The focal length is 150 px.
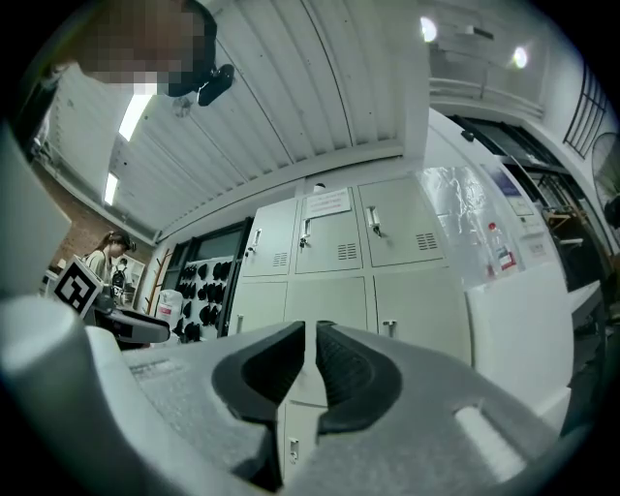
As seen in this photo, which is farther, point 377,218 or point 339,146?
point 339,146

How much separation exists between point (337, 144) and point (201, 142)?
1.647 meters

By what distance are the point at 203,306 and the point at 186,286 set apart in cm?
85.9

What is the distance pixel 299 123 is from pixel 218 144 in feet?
3.326

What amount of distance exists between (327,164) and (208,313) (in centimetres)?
244.3

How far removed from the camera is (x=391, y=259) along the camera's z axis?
46.4 cm

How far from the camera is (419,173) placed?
597mm

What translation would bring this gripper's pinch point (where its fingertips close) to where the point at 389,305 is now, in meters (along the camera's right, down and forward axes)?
(0.248, 0.124, 0.294)

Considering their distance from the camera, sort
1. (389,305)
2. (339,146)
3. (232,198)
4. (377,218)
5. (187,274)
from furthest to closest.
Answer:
(187,274), (232,198), (339,146), (377,218), (389,305)

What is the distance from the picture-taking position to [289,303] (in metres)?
0.525

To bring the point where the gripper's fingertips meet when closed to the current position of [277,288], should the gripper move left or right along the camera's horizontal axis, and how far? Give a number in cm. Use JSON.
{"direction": "left", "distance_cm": 13.1}

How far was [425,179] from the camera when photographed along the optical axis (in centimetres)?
58.0

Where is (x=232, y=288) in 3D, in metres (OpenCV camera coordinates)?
(-0.953, 0.489, 1.620)

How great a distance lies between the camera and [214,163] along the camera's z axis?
1.596 metres

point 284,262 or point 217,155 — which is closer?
point 284,262

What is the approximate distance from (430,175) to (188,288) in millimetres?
3443

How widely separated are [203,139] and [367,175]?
76.29 inches

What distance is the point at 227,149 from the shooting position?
144.6 centimetres

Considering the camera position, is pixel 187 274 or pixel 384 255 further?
pixel 187 274

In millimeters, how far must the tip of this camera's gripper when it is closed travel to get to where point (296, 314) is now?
432

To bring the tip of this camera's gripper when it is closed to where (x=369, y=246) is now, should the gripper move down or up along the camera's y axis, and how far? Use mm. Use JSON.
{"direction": "up", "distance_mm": 59}

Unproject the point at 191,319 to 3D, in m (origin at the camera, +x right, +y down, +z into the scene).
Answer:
(-1.926, 1.143, 1.816)

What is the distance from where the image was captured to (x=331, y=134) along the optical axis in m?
1.329

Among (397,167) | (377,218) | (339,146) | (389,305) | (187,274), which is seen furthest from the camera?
(187,274)

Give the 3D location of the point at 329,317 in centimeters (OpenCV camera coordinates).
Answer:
(6.0, 22.7, 45.0)

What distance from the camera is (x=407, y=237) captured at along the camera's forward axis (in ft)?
1.554

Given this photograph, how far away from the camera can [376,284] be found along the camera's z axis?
0.446m
